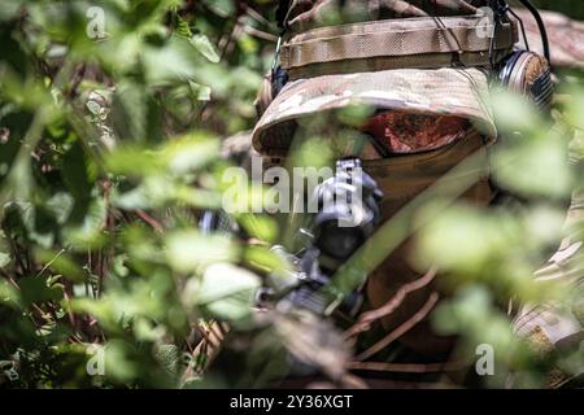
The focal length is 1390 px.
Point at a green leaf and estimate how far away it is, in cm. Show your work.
Location: (199, 249)
Edges: (166, 250), (239, 249)
Span in pixels = sqrt((239 - 166)^2 + (250 - 249)^2) = 73 px
Actual span: about 4.4 cm
Distance = focal length * actual span / span in pixels = 1390 * 4.4 / 73 = 83.8 cm
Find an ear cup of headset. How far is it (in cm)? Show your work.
Location: (528, 77)
Edges: (509, 56), (550, 105)
Span in pixels = sqrt((550 - 509)^2 + (105 - 56)^2) = 64 px
Actual span: about 5.5 cm
Distance = focal length * actual span / span in pixels = 1390 * 5.5 / 64 = 119.5 cm
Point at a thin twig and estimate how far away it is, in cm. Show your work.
Location: (389, 305)
Edges: (345, 337), (435, 271)
Span in pixels = sqrt((435 - 345)^2 + (337 - 271)^2) = 112 px
Actual span: about 7.6 cm
Distance = focal length * actual span / span in pixels = 1390 * 7.6 / 112 = 94.3 cm
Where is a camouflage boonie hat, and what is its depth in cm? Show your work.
Location: (378, 96)
Edges: (261, 117), (487, 86)
Span in pixels = sqrt((487 - 261)^2 + (117 - 86)^2) = 228 px
Actual span: about 18.4 cm
Distance = focal length * actual span / span in pixels = 1390 * 18.4 / 228 = 112.2 cm
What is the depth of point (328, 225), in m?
0.992
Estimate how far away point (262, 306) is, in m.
0.952
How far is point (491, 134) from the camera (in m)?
1.102
